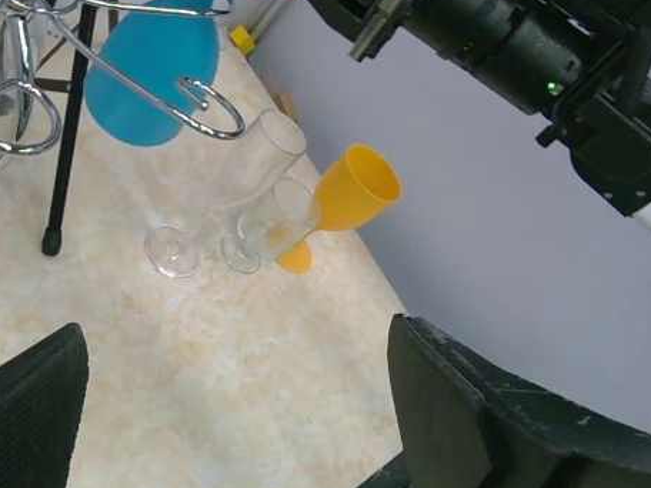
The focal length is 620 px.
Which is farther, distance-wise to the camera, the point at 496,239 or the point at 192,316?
the point at 496,239

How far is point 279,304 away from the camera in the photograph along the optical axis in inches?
29.50

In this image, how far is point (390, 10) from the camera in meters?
0.354

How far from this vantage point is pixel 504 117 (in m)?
0.868

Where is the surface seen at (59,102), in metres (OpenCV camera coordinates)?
(-0.312, -0.167, 0.689)

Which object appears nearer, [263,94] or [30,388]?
[30,388]

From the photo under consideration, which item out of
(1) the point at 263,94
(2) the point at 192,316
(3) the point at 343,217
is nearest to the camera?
(2) the point at 192,316

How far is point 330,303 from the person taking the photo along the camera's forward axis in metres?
0.816

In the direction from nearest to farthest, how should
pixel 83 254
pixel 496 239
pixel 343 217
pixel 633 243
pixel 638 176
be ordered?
pixel 638 176, pixel 83 254, pixel 343 217, pixel 633 243, pixel 496 239

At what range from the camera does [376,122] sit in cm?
98.5

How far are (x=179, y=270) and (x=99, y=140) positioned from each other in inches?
7.22

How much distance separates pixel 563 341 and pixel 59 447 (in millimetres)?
850

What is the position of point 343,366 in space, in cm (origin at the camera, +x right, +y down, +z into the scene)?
(1.9, 15.0, 76.5)

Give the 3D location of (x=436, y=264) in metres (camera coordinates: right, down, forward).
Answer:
(0.163, 0.032, 0.966)

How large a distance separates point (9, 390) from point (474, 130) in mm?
861

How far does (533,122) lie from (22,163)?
0.635m

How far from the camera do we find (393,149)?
0.975 m

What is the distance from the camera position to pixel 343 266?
2.868ft

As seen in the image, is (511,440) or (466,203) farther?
(466,203)

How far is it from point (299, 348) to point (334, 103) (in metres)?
0.459

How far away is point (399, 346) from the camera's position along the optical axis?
148 millimetres

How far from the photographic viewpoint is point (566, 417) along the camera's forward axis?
0.303ft

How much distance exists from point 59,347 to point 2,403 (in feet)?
0.100
